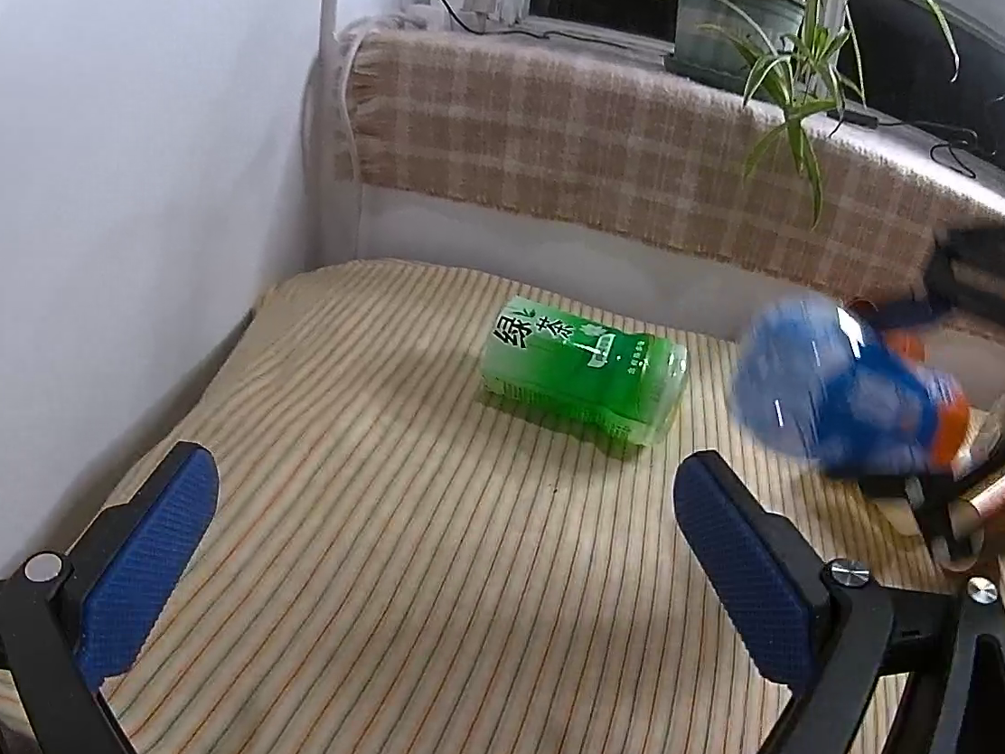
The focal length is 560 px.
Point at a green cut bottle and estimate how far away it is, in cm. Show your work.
Position in the image: (566, 364)
Edges: (567, 418), (598, 323)
Size in pixels = √((598 - 567)² + (418 - 323)²) = 100 px
True size ≈ 5.9 cm
Distance from the camera = focal length · true size / size in pixels = 560 · 5.9 / 100 = 33.0 cm
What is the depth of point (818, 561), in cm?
6.6
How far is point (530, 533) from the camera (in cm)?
25.7
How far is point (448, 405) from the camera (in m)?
0.339
